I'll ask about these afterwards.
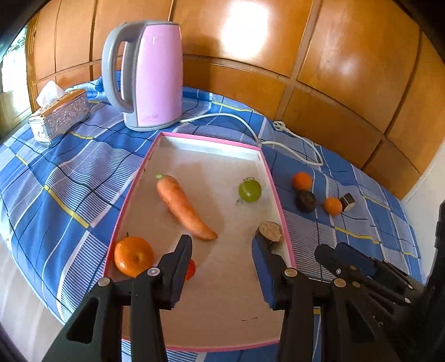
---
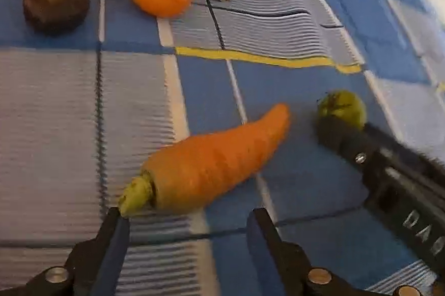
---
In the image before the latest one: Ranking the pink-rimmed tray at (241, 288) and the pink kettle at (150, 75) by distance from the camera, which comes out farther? The pink kettle
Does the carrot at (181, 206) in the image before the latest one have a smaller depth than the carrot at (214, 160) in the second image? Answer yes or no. No
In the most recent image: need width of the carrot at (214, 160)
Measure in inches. 1.1 inches
